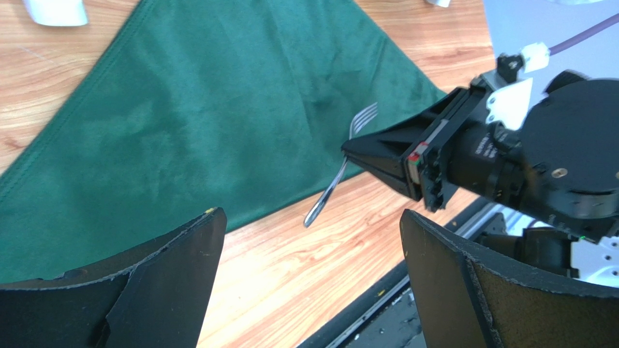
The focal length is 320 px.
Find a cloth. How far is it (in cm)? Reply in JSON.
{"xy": [200, 122], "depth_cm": 27.7}
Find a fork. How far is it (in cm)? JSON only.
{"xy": [361, 119], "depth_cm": 39.8}
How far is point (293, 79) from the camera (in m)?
0.34
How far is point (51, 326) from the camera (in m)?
0.05
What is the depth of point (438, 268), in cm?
10.3
